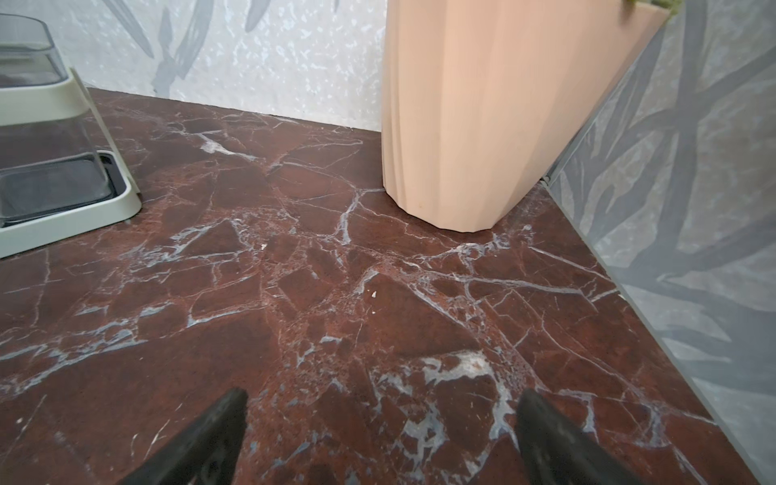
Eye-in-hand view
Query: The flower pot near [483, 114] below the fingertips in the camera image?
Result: no
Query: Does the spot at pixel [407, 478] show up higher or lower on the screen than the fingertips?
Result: lower
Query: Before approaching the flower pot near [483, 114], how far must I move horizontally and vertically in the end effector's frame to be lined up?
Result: right 7.2 centimeters; up 7.9 centimeters
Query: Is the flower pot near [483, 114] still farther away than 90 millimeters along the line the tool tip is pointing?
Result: yes
